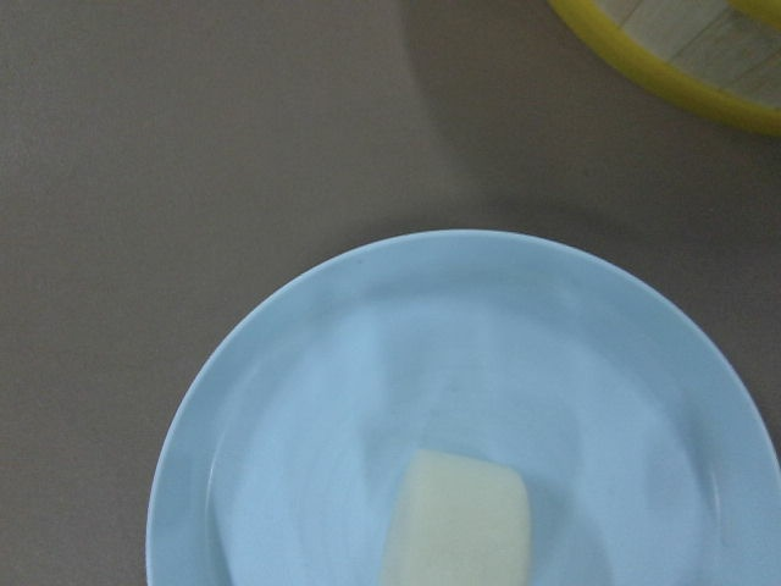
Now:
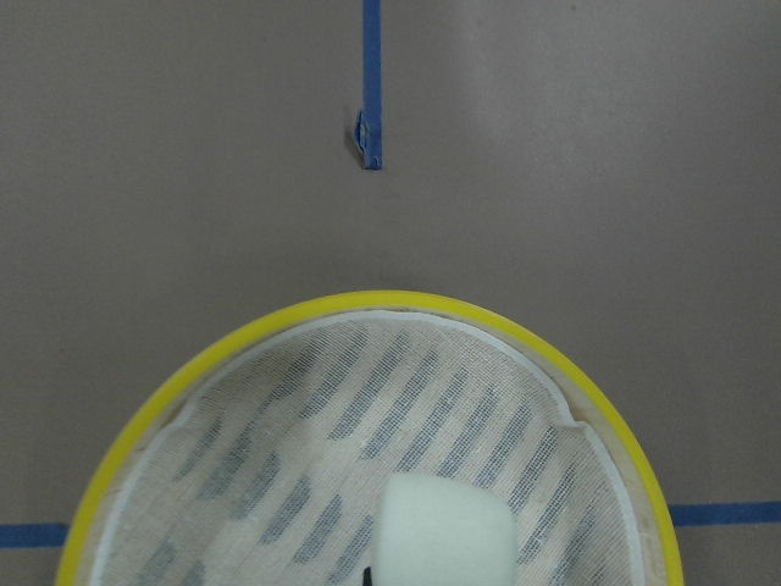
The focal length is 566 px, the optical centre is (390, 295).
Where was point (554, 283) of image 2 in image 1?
out of view
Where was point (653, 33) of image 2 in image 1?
out of view
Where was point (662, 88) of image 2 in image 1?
out of view
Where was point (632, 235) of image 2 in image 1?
out of view
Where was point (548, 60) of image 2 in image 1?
out of view
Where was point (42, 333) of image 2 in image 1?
out of view
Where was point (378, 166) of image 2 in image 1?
out of view
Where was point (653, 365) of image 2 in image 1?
out of view
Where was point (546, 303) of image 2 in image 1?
out of view
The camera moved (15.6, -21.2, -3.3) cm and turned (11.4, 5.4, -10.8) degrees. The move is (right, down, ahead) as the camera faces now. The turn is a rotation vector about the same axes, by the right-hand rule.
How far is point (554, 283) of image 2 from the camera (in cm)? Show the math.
In image 1: out of view, so can't triangulate
Depth by eye: about 29.4 cm
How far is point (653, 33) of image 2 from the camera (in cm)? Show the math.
In image 1: out of view, so can't triangulate
Depth by eye: about 33.1 cm
